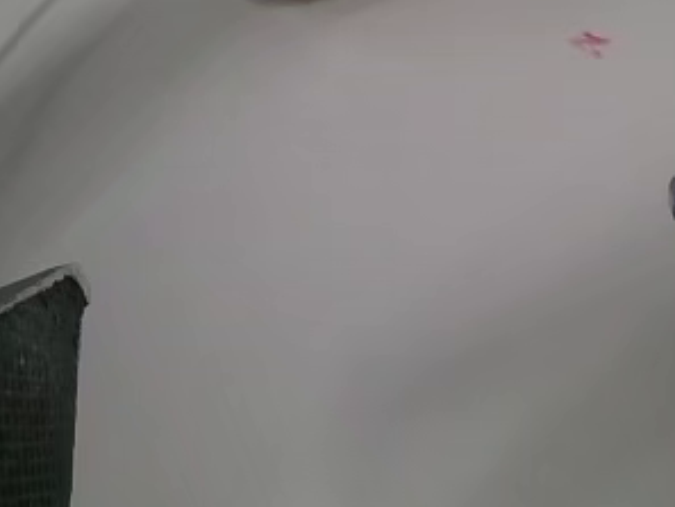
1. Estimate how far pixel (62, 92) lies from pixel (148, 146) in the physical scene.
The distance of pixel (148, 146) from pixel (62, 92) is about 5.7cm.
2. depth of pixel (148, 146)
Pixel (148, 146) sits 32.9cm from the camera.
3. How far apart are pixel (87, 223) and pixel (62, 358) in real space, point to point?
distance from pixel (87, 223) to pixel (62, 358) is roughly 23.1cm
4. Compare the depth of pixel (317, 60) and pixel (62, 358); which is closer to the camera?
In the comparison between pixel (317, 60) and pixel (62, 358), the closer to the camera is pixel (62, 358).
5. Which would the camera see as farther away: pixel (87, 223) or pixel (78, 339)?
Ranking pixel (87, 223) and pixel (78, 339) by depth, the farther comes out as pixel (87, 223).
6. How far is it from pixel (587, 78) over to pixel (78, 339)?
The 3D distance between pixel (587, 78) and pixel (78, 339) comes to 23.7cm.
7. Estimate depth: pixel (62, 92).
In camera coordinates, pixel (62, 92) has a depth of 35.8cm.
